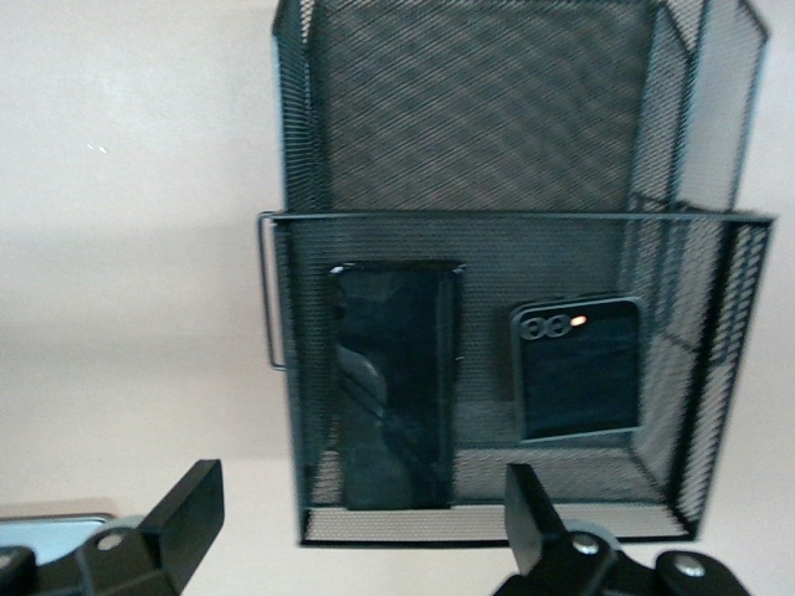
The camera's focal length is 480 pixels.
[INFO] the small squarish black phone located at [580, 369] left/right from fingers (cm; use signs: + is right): 11
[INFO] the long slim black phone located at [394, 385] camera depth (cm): 27
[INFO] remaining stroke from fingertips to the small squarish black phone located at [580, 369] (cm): 10
